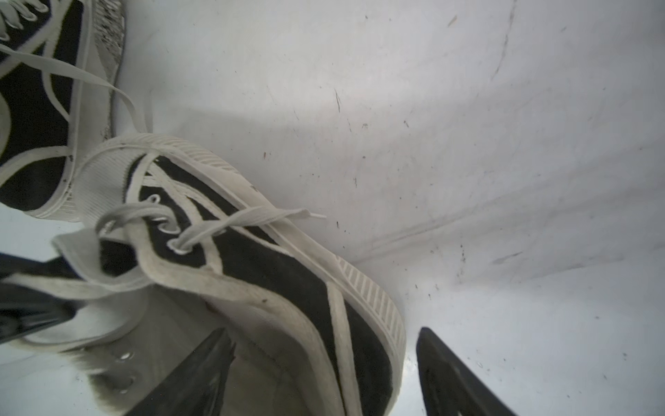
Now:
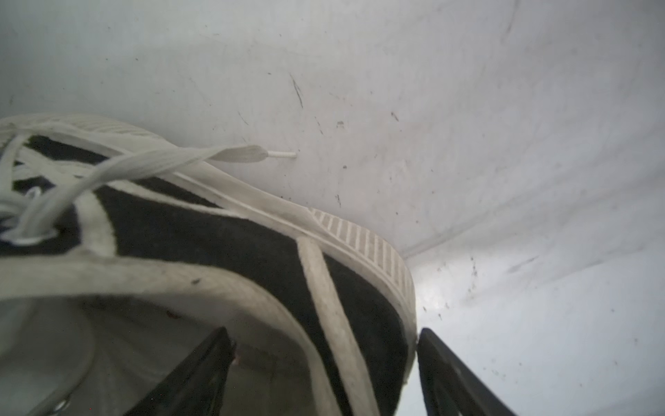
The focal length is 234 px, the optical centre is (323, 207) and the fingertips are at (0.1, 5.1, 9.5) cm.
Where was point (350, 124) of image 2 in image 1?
[372, 126]
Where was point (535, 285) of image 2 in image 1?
[519, 280]
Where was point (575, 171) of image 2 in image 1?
[554, 180]
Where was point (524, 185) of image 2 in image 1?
[509, 188]
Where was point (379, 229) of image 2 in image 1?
[384, 209]
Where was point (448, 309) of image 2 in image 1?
[437, 291]
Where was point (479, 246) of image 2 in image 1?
[468, 235]
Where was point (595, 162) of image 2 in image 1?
[571, 175]
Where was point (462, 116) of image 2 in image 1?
[459, 128]
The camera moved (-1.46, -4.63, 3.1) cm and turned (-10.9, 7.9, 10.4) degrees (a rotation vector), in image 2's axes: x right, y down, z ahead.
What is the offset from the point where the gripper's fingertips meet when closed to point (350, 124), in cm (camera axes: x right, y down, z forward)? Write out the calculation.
In image 1: (372, 126)
Lens distortion: small
Corrected for the turn = (372, 126) rotated by (10.9, -7.9, -10.4) degrees = (321, 68)
Shift in y = 68 - 124 = -56 px
Pixels from centre = 68 - 207 = -139 px
Depth = (focal length * move down - pixels from centre * move ahead) / shift = (234 * (-4.63) - (-139) * 3.1) / (-56) = (-1083.42 - (-430.9)) / (-56) = -652.52 / (-56) = 11.7 cm
Right of the camera ≈ 1.3 cm
Down from the camera ≈ -3.9 cm
Offset = (right, down, depth) - fingertips = (1.3, -3.9, 11.7) - (0.1, 5.1, 9.5) = (1.2, -9.0, 2.2) cm
If I closed now, would that point be between the fingertips? no
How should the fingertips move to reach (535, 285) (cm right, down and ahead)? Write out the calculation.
In image 1: (519, 280)
Lens distortion: small
Corrected for the turn = (519, 280) rotated by (10.9, -7.9, -10.4) degrees = (470, 200)
Shift in y = 200 - 285 = -85 px
Pixels from centre = 200 - 207 = -7 px
Depth = (focal length * move down - pixels from centre * move ahead) / shift = (234 * (-4.63) - (-7) * 3.1) / (-85) = (-1083.42 - (-21.7)) / (-85) = -1061.72 / (-85) = 12.5 cm
Right of the camera ≈ 11.4 cm
Down from the camera ≈ 3.9 cm
Offset = (right, down, depth) - fingertips = (11.4, 3.9, 12.5) - (0.1, 5.1, 9.5) = (11.3, -1.2, 3.0) cm
If I closed now, would that point be between the fingertips? no
